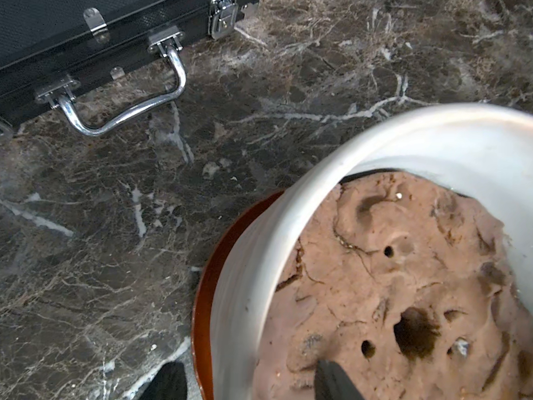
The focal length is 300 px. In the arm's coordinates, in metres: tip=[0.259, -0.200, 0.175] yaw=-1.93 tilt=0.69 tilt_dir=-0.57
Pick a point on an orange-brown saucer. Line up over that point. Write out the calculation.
Orange-brown saucer: pixel (203, 297)
Going straight down, the gripper lands at: (249, 374)
Error right in the picture ≈ -0.012 m
Error up in the picture ≈ 0.012 m
Picture right, in the arm's axes = (cos(yaw), sin(yaw)) = (cos(-1.93), sin(-1.93)) = (-0.352, -0.936)
Picture up, in the arm's axes = (-sin(yaw), cos(yaw)) = (0.936, -0.352)
Move = error right × picture right + error up × picture up = -0.012 × (-0.352, -0.936) + 0.012 × (0.936, -0.352) = (0.015, 0.007) m
Goal = tip + move = (0.259, -0.200) + (0.015, 0.007) = (0.274, -0.193) m
Length of the move = √(0.015² + 0.007²) = 0.017 m
Lined up to begin with (within 0.02 m)? 0.017 < 0.02, so yes
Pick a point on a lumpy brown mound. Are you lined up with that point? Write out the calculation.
Lumpy brown mound: pixel (408, 316)
Going straight down, the gripper lands at: (249, 374)
Error right in the picture ≈ 0.097 m
Error up in the picture ≈ 0.006 m
Picture right, in the arm's axes = (cos(yaw), sin(yaw)) = (cos(-1.93), sin(-1.93)) = (-0.352, -0.936)
Picture up, in the arm's axes = (-sin(yaw), cos(yaw)) = (0.936, -0.352)
Move = error right × picture right + error up × picture up = 0.097 × (-0.352, -0.936) + 0.006 × (0.936, -0.352) = (-0.029, -0.093) m
Goal = tip + move = (0.259, -0.200) + (-0.029, -0.093) = (0.230, -0.293) m
Length of the move = √((-0.029)² + (-0.093)²) = 0.097 m
Lined up (within 0.02 m)? 0.097 ≥ 0.02, so no
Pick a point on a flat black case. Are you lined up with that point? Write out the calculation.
Flat black case: pixel (15, 16)
Going straight down, the gripper lands at: (249, 374)
Error right in the picture ≈ -0.143 m
Error up in the picture ≈ 0.187 m
Picture right, in the arm's axes = (cos(yaw), sin(yaw)) = (cos(-1.93), sin(-1.93)) = (-0.352, -0.936)
Picture up, in the arm's axes = (-sin(yaw), cos(yaw)) = (0.936, -0.352)
Move = error right × picture right + error up × picture up = -0.143 × (-0.352, -0.936) + 0.187 × (0.936, -0.352) = (0.225, 0.068) m
Goal = tip + move = (0.259, -0.200) + (0.225, 0.068) = (0.484, -0.132) m
Length of the move = √(0.225² + 0.068²) = 0.235 m
Lined up (within 0.02 m)? 0.235 ≥ 0.02, so no
